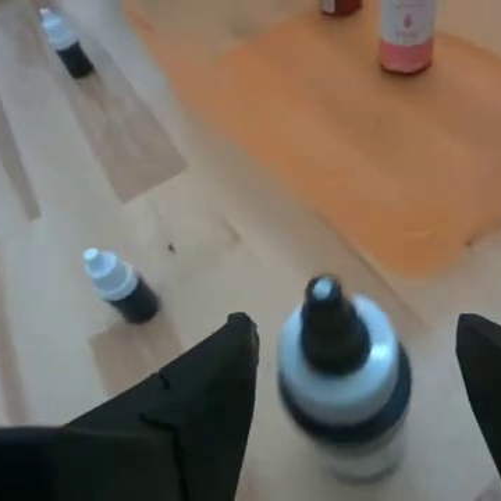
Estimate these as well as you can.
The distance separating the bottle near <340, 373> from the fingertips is 2 cm.
